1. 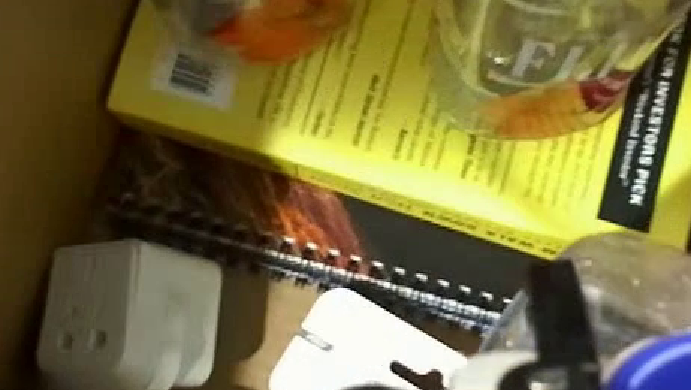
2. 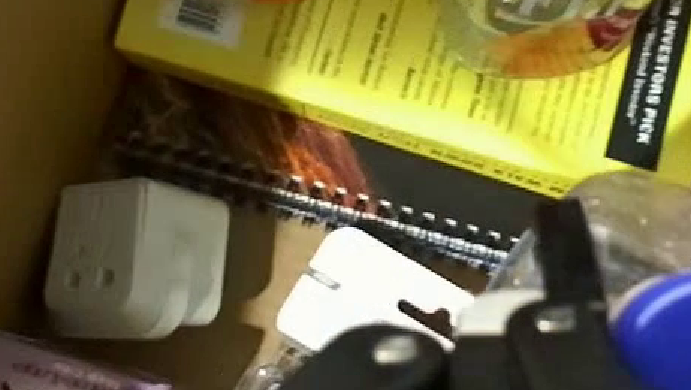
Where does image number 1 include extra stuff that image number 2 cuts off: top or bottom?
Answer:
top
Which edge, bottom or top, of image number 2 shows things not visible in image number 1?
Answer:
bottom
